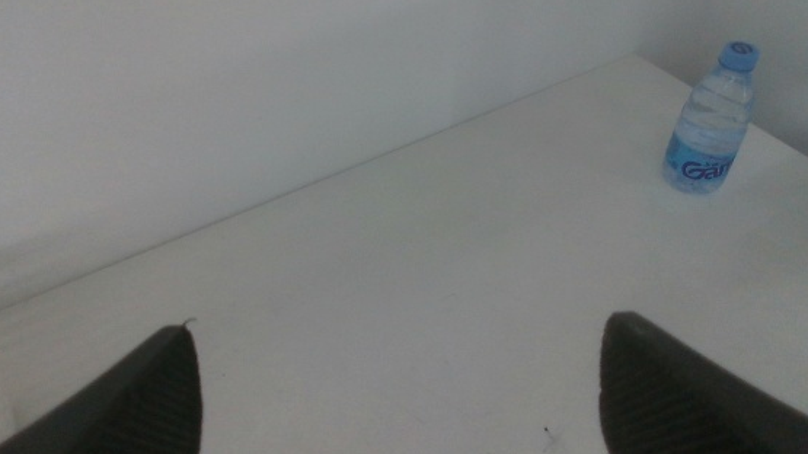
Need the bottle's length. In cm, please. Roughly 15.9 centimeters at its longest.
